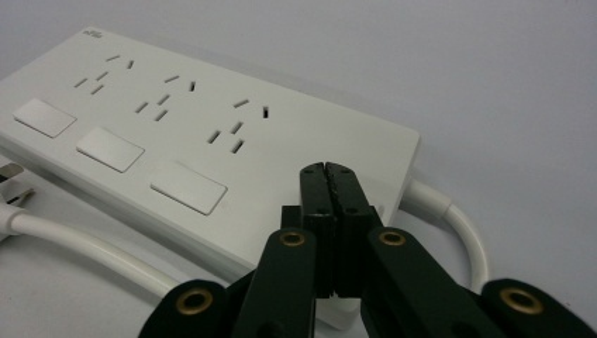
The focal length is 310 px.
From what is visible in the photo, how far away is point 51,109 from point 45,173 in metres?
0.034

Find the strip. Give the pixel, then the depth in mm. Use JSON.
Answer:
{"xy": [175, 120], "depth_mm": 143}

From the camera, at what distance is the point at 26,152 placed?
0.145m

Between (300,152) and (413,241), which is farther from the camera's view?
(300,152)

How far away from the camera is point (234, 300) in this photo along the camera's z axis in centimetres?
6.1

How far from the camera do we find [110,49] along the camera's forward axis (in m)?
0.176

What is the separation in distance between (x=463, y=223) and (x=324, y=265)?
0.257 feet

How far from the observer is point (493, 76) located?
19.0 cm

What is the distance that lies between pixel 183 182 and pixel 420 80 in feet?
0.497

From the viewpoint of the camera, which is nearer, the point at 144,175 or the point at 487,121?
the point at 144,175

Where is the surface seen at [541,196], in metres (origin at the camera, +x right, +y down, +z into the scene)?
(0.114, 0.013, 0.142)

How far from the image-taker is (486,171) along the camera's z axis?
15.1 cm

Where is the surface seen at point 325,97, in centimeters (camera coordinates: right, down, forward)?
(1.7, -4.2, 18.4)

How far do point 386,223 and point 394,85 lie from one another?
0.108 metres

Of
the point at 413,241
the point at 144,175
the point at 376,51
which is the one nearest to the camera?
the point at 413,241

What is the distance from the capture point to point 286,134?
0.136 meters

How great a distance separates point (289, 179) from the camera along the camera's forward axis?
0.403ft

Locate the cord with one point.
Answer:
(85, 244)

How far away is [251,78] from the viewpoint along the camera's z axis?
0.158 metres
